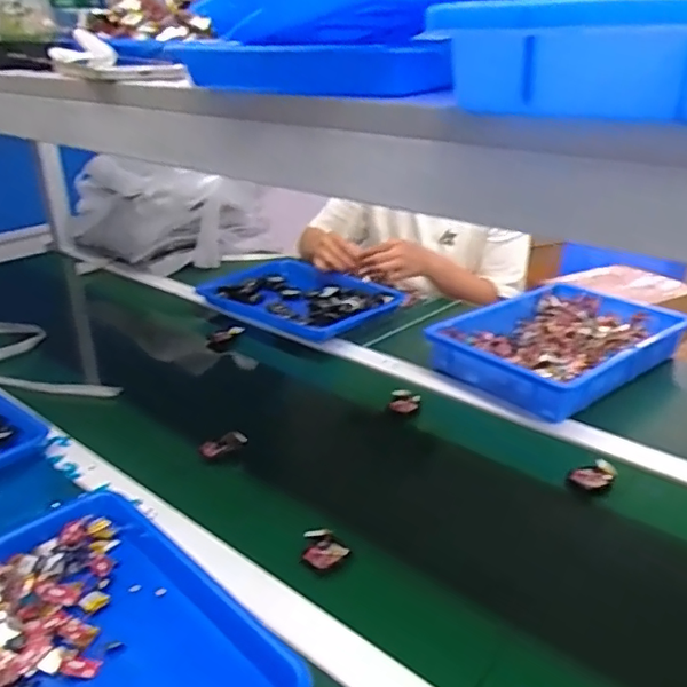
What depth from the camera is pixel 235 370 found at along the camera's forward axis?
56.47 inches

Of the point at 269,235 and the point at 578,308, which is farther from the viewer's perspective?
the point at 269,235

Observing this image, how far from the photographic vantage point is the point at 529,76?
0.269 meters

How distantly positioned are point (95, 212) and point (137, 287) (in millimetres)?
182

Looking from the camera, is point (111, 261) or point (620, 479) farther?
point (111, 261)

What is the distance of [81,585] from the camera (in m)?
0.559

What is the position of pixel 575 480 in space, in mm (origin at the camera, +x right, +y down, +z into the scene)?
(253, 149, 697)

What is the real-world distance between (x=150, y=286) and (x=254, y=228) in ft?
0.871

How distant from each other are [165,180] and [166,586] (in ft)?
2.910

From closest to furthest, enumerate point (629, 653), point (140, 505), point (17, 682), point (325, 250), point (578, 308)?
point (17, 682) → point (140, 505) → point (629, 653) → point (578, 308) → point (325, 250)

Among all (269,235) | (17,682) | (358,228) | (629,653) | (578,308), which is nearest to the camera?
(17,682)

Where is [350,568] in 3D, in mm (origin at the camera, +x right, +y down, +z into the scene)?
(7, 212, 604)

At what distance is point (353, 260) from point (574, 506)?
0.621m

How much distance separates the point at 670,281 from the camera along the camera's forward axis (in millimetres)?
2391

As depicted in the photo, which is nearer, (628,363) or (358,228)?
(628,363)

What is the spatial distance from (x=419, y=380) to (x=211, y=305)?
418mm

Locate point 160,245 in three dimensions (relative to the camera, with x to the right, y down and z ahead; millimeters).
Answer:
(-370, -198, 1324)

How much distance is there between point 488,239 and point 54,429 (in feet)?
2.678

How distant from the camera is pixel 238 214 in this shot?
4.599 feet

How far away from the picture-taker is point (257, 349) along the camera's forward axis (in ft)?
3.396

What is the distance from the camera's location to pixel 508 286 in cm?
122.9

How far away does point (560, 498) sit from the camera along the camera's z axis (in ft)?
2.268

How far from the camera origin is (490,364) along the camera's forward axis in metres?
0.878
